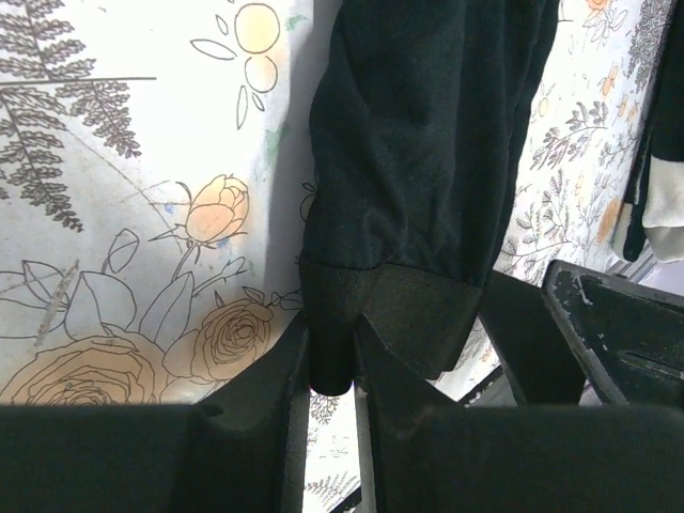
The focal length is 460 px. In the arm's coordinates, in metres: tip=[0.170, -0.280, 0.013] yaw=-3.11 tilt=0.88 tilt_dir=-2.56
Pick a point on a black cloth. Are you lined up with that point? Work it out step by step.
Black cloth: pixel (436, 63)
Going straight down, the gripper lands at: (315, 309)
Error right in the image ≈ 0.033 m
Error up in the image ≈ 0.076 m
Image right, in the arm's axes = (cos(yaw), sin(yaw)) = (cos(-3.11), sin(-3.11)) = (-1.000, -0.032)
Image up, in the arm's axes = (-sin(yaw), cos(yaw)) = (0.032, -1.000)
Move = error right × image right + error up × image up = 0.033 × (-1.000, -0.032) + 0.076 × (0.032, -1.000) = (-0.031, -0.077) m
New position = tip + move = (0.170, -0.280) + (-0.031, -0.077) = (0.139, -0.357) m
Distance to move = √((-0.031)² + (-0.077)²) = 0.083 m
Lined up (within 0.02 m)? 0.083 ≥ 0.02, so no
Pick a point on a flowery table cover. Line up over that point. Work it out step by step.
Flowery table cover: pixel (99, 184)
Going straight down, the gripper lands at: (315, 309)
Error right in the image ≈ -0.057 m
Error up in the image ≈ 0.056 m
Image right, in the arm's axes = (cos(yaw), sin(yaw)) = (cos(-3.11), sin(-3.11)) = (-1.000, -0.032)
Image up, in the arm's axes = (-sin(yaw), cos(yaw)) = (0.032, -1.000)
Move = error right × image right + error up × image up = -0.057 × (-1.000, -0.032) + 0.056 × (0.032, -1.000) = (0.059, -0.054) m
New position = tip + move = (0.170, -0.280) + (0.059, -0.054) = (0.229, -0.334) m
Distance to move = √(0.059² + (-0.054)²) = 0.080 m
Lined up before moving (within 0.02 m)? 0.080 ≥ 0.02, so no
